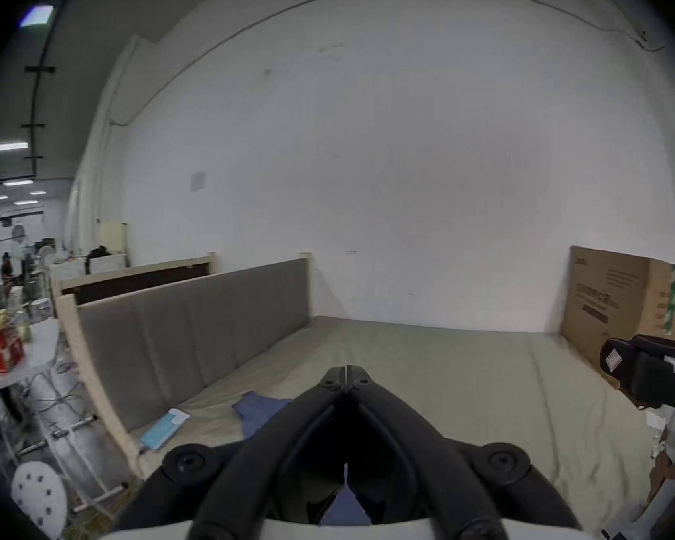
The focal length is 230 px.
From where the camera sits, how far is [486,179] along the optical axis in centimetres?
93.7

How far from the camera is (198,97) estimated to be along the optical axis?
5.061 ft

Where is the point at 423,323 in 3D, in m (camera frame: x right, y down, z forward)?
(0.467, 0.290, 1.160)

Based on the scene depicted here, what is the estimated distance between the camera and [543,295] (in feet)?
2.921

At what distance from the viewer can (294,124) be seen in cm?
125.8

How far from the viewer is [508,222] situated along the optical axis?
3.043 feet

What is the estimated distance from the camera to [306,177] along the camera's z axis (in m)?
1.281

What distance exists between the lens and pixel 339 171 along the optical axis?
1.208m

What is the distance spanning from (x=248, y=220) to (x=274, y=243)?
0.901 feet

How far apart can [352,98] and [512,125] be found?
925 millimetres

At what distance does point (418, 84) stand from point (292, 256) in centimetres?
128.1

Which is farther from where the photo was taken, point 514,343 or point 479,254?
point 479,254

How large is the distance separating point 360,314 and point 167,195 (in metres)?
2.177

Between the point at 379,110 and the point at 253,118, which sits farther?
the point at 253,118

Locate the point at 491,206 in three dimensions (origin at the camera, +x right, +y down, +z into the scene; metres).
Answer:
(0.771, -0.327, 0.950)

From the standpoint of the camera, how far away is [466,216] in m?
1.006

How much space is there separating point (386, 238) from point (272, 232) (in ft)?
2.373

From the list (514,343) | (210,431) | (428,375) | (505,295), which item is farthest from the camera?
(505,295)

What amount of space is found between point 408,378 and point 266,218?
48.42 inches

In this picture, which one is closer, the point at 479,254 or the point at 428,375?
the point at 428,375

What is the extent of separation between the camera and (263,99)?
1.306 metres

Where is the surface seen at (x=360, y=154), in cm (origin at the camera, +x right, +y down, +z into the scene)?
(12.4, -63.4, 115.0)

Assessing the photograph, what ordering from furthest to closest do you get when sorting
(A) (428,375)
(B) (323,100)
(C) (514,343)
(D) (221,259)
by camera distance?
(D) (221,259) > (B) (323,100) > (C) (514,343) > (A) (428,375)
